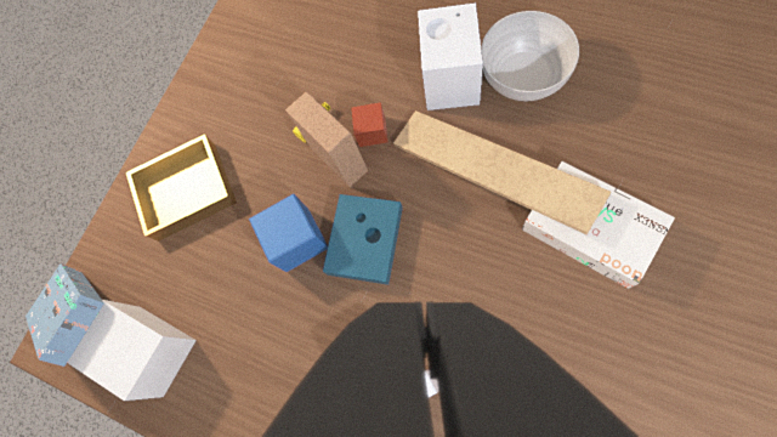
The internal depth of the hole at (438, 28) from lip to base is 6 mm.
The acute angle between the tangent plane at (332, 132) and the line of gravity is 90 degrees.
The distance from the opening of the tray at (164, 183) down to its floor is 19 mm.
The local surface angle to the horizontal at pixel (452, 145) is 10 degrees.
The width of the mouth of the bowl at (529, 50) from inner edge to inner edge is 87 mm.
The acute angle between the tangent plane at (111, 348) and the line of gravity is 90 degrees.
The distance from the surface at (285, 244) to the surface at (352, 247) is 62 mm.
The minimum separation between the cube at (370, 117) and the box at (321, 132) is 12 mm.
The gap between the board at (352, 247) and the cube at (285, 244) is 4 mm.
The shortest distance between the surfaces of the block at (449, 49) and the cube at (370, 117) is 44 mm.
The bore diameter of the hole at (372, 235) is 15 mm.
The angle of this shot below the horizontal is 71 degrees.
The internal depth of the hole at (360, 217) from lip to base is 6 mm.
